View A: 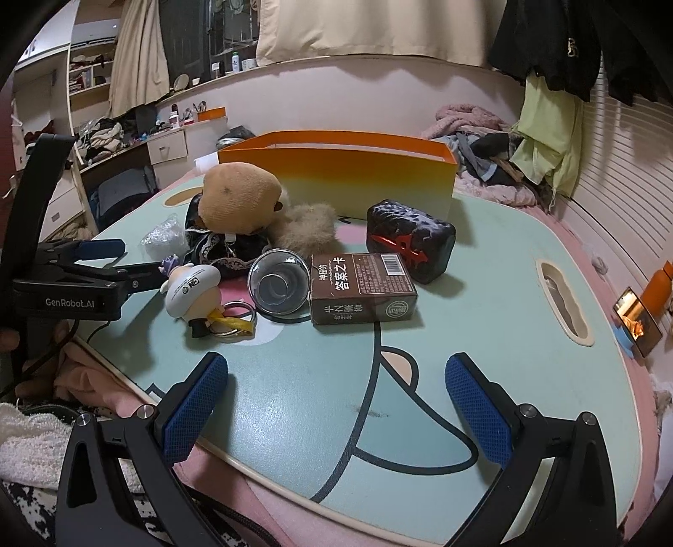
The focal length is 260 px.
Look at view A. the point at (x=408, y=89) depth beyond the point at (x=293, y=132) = 742 millimetres
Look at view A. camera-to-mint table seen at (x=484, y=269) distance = 181 millimetres
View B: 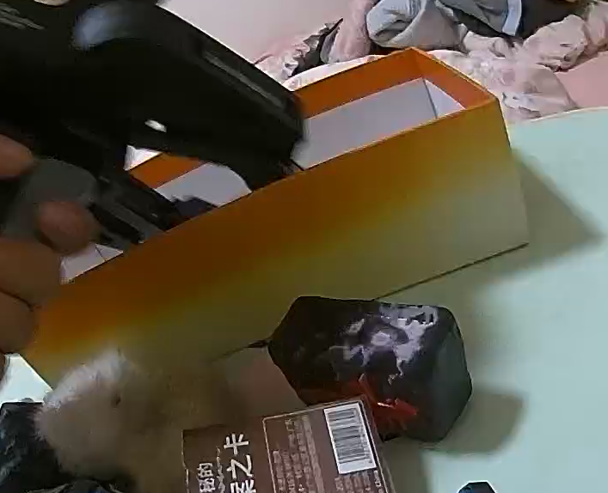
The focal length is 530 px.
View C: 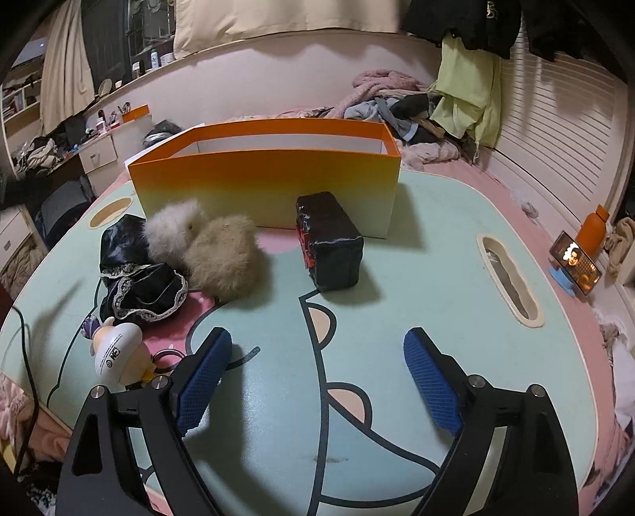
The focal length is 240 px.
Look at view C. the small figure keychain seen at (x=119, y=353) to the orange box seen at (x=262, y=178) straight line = 140 millimetres
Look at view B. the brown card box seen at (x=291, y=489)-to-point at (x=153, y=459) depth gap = 29 millimetres
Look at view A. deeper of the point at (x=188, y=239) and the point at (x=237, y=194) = The point at (x=188, y=239)
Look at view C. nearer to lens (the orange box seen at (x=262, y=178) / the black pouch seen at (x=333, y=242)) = The black pouch
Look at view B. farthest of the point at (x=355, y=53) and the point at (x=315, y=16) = The point at (x=315, y=16)
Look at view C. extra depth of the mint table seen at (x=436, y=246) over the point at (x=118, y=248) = 61 millimetres
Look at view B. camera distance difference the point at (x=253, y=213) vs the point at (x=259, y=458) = 58 millimetres
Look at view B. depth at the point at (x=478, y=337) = 183 millimetres
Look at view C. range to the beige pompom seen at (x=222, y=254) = 128 millimetres
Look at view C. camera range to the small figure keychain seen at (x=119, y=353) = 77 millimetres
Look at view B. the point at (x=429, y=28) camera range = 879 millimetres
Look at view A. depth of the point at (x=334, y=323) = 137 millimetres
